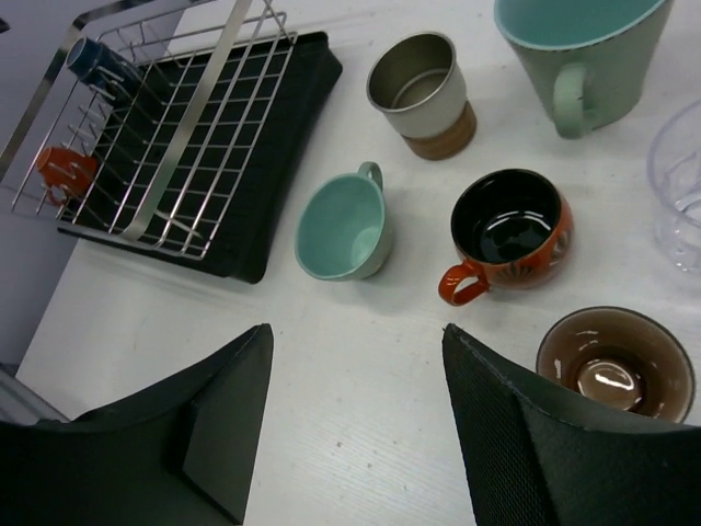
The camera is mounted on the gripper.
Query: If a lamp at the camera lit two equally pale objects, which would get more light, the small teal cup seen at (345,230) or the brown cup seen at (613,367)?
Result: The brown cup.
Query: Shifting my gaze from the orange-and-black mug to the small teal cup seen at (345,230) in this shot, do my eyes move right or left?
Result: Left.
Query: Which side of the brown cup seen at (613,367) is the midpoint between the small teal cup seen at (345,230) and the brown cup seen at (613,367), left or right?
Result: Left.
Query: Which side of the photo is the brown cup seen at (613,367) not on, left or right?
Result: Left.
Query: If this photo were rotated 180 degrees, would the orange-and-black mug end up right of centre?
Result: No.
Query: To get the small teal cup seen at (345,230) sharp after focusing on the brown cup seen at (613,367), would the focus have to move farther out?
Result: Yes.
